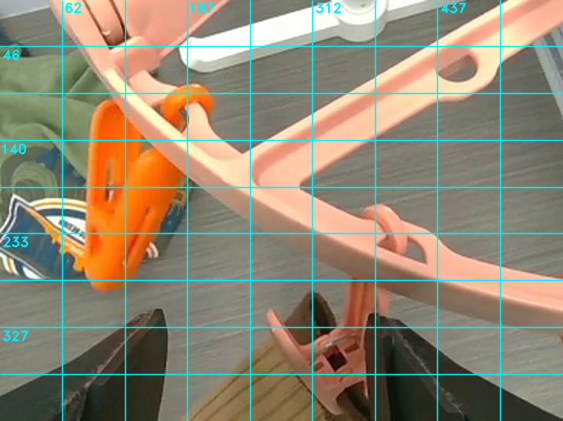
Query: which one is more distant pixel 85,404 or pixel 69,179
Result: pixel 69,179
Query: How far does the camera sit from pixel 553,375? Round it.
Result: 19 inches
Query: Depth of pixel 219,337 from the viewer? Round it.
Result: 21 inches
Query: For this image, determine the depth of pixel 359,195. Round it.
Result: 22 inches
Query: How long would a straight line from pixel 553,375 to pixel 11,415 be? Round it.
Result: 19 inches
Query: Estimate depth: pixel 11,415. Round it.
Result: 3 inches
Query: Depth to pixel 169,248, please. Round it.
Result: 22 inches
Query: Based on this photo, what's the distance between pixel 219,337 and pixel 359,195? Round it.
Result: 7 inches
